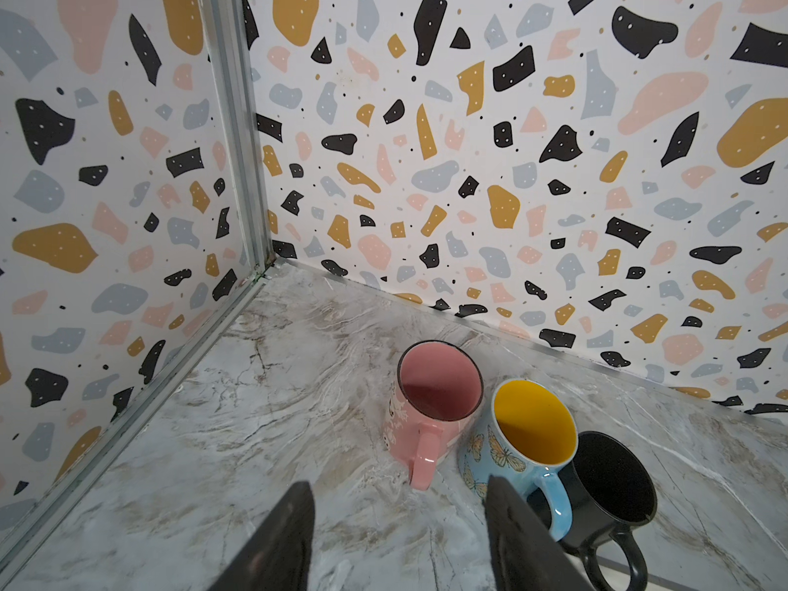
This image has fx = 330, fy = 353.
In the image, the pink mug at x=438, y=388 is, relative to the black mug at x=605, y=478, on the left.
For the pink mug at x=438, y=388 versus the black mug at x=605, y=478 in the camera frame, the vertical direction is up.
